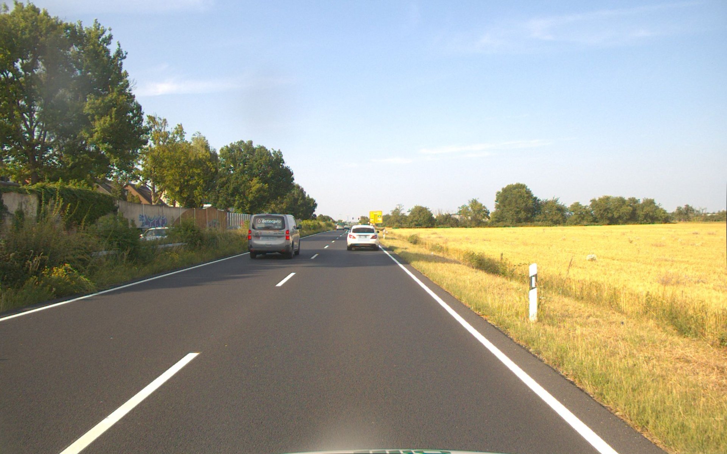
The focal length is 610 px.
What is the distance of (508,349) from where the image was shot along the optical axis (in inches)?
294

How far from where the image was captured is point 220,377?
610 cm

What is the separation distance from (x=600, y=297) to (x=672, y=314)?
14.2ft

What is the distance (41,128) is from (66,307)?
4222 centimetres

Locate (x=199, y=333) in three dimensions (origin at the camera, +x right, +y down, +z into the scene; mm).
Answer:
(-2321, 1439, 8343)

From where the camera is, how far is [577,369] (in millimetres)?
6421

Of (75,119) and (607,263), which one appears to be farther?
(75,119)

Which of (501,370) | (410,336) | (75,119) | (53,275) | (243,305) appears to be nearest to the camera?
(501,370)

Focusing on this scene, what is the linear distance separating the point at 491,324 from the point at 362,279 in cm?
760

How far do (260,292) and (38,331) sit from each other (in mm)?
5612

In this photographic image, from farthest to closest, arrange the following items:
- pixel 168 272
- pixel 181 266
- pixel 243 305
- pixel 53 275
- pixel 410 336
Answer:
pixel 181 266 → pixel 168 272 → pixel 53 275 → pixel 243 305 → pixel 410 336

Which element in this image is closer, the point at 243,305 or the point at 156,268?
the point at 243,305

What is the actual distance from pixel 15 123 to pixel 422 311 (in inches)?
1814

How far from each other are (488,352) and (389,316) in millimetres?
2973

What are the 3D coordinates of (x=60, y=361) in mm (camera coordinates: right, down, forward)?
(-3406, 1454, 6729)

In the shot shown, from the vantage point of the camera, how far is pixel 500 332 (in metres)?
8.62

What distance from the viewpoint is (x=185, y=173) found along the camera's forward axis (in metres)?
76.5

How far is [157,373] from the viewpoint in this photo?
619 centimetres

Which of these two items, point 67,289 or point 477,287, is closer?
point 67,289

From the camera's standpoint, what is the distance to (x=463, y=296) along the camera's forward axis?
12.8m

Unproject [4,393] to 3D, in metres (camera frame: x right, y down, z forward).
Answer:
(-3.27, 1.45, 5.47)

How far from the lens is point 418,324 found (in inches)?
371

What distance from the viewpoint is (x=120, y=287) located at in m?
14.2
